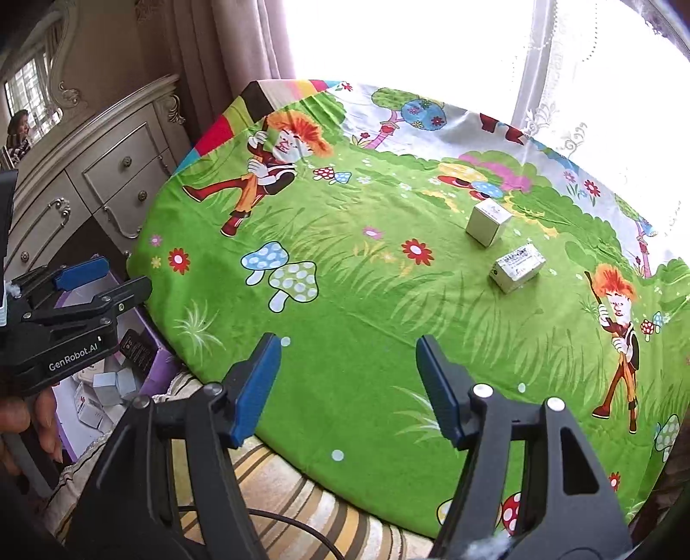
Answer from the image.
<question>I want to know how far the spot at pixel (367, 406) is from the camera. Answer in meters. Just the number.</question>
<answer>0.199</answer>
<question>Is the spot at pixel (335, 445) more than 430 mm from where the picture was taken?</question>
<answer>nope</answer>
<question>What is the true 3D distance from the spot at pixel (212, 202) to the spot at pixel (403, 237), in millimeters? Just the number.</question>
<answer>265</answer>
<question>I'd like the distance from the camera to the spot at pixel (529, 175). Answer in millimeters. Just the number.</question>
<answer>386</answer>
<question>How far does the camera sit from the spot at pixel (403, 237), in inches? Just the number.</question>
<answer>12.3</answer>
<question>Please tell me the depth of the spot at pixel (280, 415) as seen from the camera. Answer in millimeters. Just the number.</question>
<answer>193</answer>
